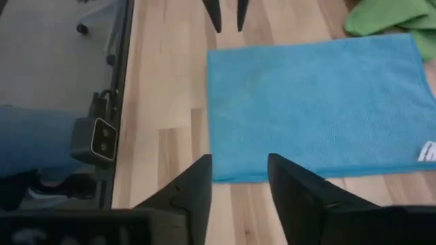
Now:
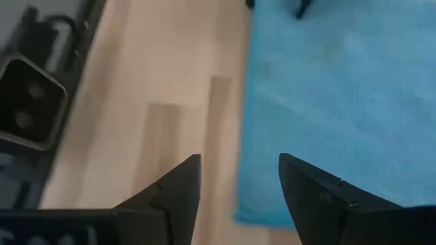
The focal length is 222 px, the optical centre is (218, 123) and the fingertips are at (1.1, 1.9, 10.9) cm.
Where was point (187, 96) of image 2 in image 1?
[178, 122]
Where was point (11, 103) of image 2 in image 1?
[99, 140]
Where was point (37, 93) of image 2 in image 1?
[105, 133]
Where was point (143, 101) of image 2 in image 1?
[155, 129]
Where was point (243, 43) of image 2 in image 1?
[205, 87]
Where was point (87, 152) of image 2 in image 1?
[131, 160]
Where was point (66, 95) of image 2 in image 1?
[116, 132]
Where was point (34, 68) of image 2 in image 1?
[104, 122]
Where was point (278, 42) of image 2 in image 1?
[224, 84]
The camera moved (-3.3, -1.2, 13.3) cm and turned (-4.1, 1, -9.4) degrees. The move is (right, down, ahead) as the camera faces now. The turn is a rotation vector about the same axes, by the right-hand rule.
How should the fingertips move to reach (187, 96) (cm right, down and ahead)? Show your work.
Match in image 1: (178, 122)
Lens distortion: small
With the camera's turn undone = (178, 122) rotated by (4.1, -1, 9.4) degrees = (176, 99)
Disparity in x = 176 - 187 = -11 px
Pixels from centre = 176 - 218 = -42 px
Depth = (focal length * move right - pixels from centre * move ahead) / disparity = (222 * (-3.3) - (-42) * 13.3) / (-11) = (-732.6 - (-558.6)) / (-11) = -174 / (-11) = 15.8 cm
Right of the camera = (x - centre x) * depth / focal length = (187 - 218) * 15.8 / 222 = -2.2 cm
Down from the camera = (y - centre y) * depth / focal length = (96 - 123) * 15.8 / 222 = -1.9 cm
From the fingertips = (right, down, depth) - fingertips = (-2.2, -1.9, 15.8) - (1.1, 1.9, 10.9) = (-3.3, -3.8, 4.9) cm
Would the fingertips close on that exact spot? no
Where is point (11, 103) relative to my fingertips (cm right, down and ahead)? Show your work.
Match in image 1: (99, 140)
Lens distortion: small
With the camera's turn undone = (99, 140) rotated by (4.1, -1, 9.4) degrees = (94, 104)
Disparity in x = 94 - 11 = 83 px
Pixels from centre = 94 - 218 = -124 px
Depth = (focal length * move right - pixels from centre * move ahead) / disparity = (222 * (-3.3) - (-124) * 13.3) / 83 = (-732.6 - (-1649.2)) / 83 = 916.6 / 83 = 11.0 cm
Right of the camera = (x - centre x) * depth / focal length = (11 - 218) * 11.0 / 222 = -10.3 cm
Down from the camera = (y - centre y) * depth / focal length = (103 - 123) * 11.0 / 222 = -1.0 cm
From the fingertips = (right, down, depth) - fingertips = (-10.3, -1.0, 11.0) - (1.1, 1.9, 10.9) = (-11.4, -2.9, 0.1) cm
Would the fingertips close on that exact spot? no
